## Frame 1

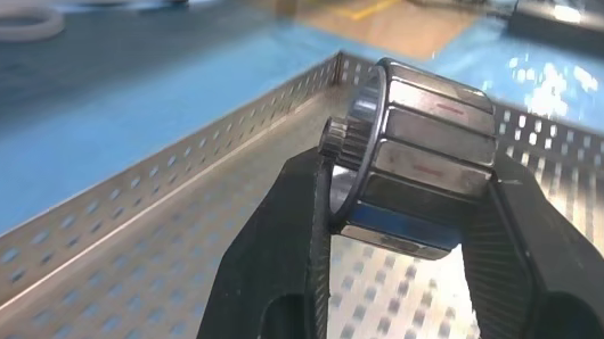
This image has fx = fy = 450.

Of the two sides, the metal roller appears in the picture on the right.
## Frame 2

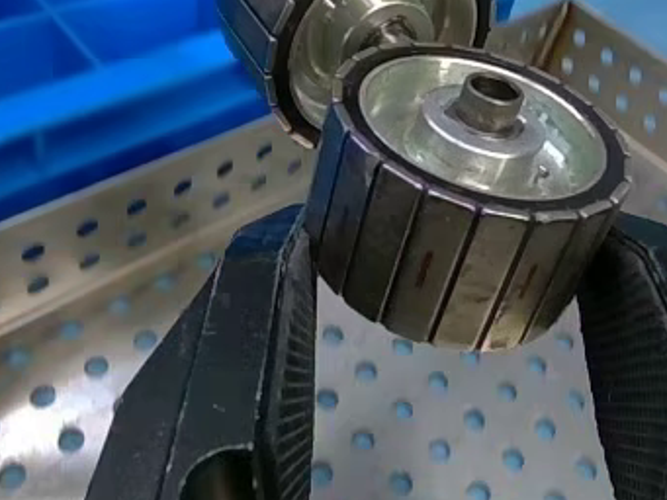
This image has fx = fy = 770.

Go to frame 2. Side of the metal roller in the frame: right.
